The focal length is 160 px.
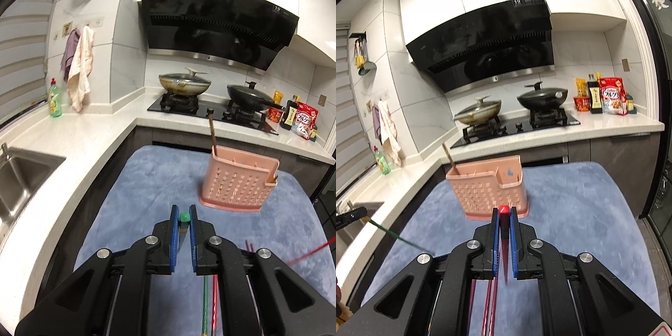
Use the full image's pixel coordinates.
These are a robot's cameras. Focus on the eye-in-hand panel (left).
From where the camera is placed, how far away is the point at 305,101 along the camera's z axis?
95.0 centimetres

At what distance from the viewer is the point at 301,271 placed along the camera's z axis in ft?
0.73

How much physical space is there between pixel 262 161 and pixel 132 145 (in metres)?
0.60

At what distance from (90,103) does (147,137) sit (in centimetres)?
35.7

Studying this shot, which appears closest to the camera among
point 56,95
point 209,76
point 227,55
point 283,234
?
point 283,234

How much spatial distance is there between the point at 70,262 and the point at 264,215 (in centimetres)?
53.8

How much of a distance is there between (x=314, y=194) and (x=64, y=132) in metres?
1.66

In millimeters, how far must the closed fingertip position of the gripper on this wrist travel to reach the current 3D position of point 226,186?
255

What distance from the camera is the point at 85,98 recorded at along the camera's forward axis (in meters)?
0.68

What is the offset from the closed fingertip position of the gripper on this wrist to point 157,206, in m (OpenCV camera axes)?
(-0.038, 0.060, 0.257)

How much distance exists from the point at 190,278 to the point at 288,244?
0.28 m

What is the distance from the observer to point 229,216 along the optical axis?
1.225ft

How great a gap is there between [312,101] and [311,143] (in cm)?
48.7

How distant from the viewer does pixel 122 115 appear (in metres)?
0.72

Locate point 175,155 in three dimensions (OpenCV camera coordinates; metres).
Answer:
(0.028, -0.044, 0.575)

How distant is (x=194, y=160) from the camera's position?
56.1cm

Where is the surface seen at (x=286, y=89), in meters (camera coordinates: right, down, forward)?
(0.987, -0.679, 0.944)

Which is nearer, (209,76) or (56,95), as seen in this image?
(56,95)

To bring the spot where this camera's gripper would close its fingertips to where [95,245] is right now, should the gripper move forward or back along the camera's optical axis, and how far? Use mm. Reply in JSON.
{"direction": "forward", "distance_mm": 153}

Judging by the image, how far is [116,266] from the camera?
0.200 ft

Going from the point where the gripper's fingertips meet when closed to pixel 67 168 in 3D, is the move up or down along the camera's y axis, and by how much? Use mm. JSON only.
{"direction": "up", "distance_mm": 35}

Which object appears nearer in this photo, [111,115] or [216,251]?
[216,251]

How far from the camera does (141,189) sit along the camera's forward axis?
428mm

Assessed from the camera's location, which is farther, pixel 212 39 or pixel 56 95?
pixel 212 39

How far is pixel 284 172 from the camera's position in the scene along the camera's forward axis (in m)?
0.56

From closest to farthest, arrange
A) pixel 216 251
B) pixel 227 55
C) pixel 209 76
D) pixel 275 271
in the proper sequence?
pixel 275 271, pixel 216 251, pixel 227 55, pixel 209 76

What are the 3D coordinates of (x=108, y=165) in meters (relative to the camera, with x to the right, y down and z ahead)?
(-0.203, -0.009, 0.517)
